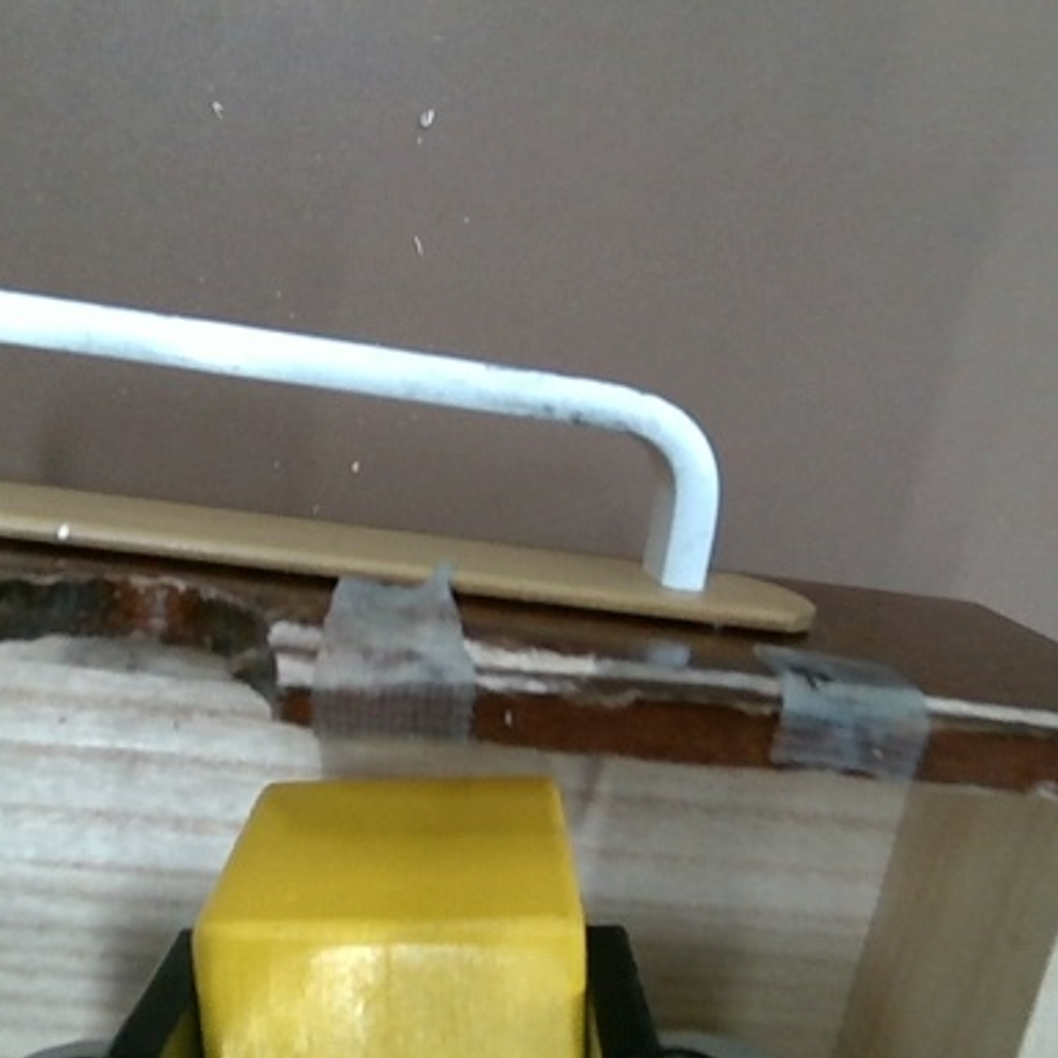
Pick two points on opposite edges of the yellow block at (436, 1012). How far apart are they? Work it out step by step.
True span ~ 4.9 cm
Edges: (203, 1027), (587, 1003)
Span in pixels = sqrt((587 - 203)**2 + (1027 - 1003)**2) = 385 px
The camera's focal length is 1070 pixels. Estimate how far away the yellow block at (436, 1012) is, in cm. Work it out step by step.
Distance = focal length * true span / span in pixels = 1070 * 4.9 / 385 = 13.6 cm
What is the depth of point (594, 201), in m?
0.29
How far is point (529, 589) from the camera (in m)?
0.16
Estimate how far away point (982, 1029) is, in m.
0.19
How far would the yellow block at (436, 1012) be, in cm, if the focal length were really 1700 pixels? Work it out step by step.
Distance = focal length * true span / span in pixels = 1700 * 4.9 / 385 = 21.6 cm
